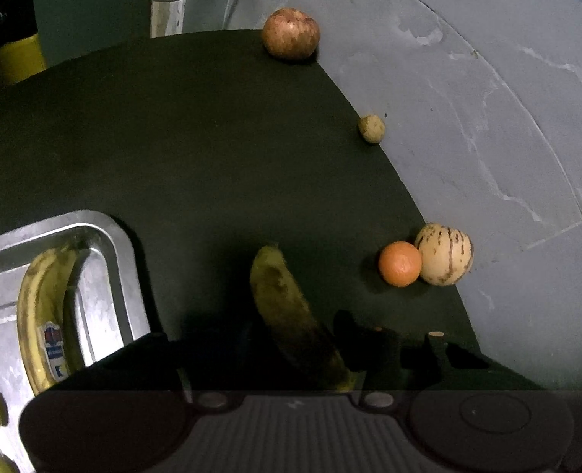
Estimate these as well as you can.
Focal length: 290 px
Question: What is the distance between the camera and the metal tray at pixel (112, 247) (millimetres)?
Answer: 152

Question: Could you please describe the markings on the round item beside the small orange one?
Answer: It is pale with darker stripes running along it.

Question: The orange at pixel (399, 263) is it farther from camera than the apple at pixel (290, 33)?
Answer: Nope

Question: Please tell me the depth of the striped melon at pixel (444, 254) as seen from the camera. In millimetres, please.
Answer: 193

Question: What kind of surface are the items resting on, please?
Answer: A dark, smooth tabletop

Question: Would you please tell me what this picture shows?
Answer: A dark gripper is over a greenish elongated item, with several round fruit-like items nearby and a banana in a light tray on the left.

